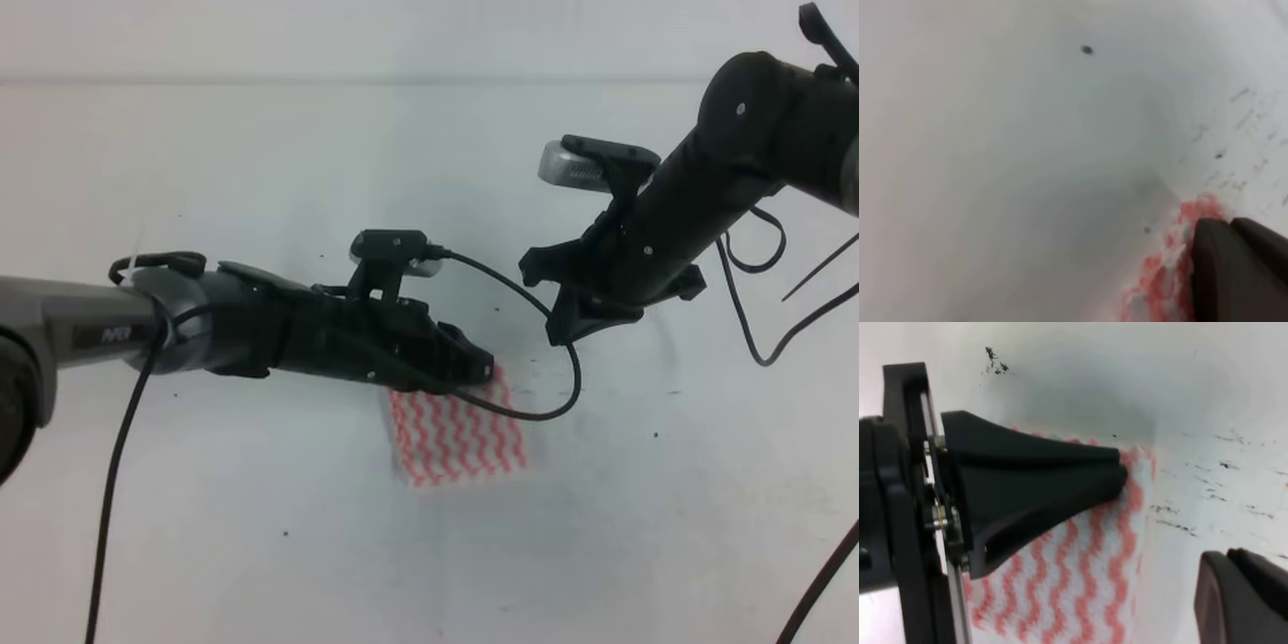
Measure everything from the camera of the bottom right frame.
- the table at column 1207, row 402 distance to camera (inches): 6.6
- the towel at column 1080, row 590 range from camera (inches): 7.8
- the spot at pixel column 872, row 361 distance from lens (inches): 8.8
